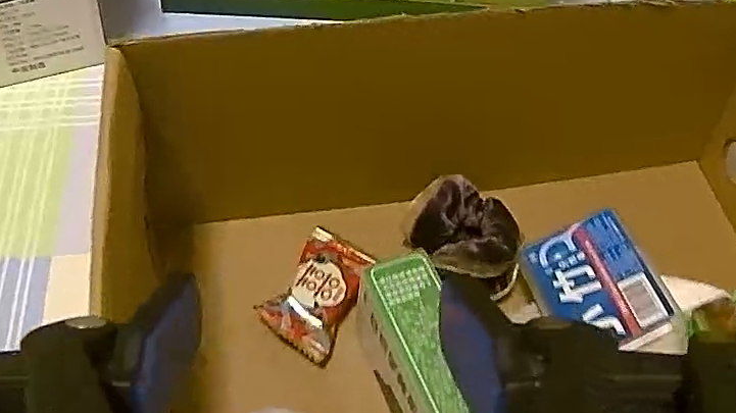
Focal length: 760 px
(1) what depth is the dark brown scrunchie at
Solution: 14.3 inches
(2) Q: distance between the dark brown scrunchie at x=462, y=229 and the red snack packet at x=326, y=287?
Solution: 2.8 inches
